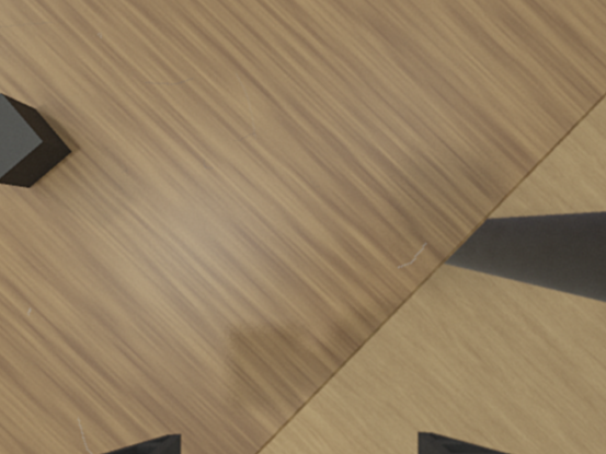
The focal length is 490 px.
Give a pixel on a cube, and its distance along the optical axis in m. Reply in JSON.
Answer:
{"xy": [12, 142], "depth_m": 0.208}

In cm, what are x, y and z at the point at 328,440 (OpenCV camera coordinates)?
(5.2, 44.1, 100.2)

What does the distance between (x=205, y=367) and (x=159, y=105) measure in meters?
0.128

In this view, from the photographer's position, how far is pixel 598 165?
1008 millimetres

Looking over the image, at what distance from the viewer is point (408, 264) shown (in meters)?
0.236

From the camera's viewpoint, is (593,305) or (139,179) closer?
(139,179)

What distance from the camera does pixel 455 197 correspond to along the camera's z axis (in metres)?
0.236

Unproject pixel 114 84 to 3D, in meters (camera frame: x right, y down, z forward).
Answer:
(-0.091, -0.068, 0.235)

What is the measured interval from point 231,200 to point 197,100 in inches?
2.01

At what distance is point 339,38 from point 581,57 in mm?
116

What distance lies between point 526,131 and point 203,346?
0.612ft

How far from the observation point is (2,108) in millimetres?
208

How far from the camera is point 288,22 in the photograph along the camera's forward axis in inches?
9.29

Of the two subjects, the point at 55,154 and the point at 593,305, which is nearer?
the point at 55,154

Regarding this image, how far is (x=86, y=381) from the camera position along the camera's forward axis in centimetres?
23.5

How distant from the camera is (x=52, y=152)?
22.2cm

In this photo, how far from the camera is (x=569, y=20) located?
0.777 feet
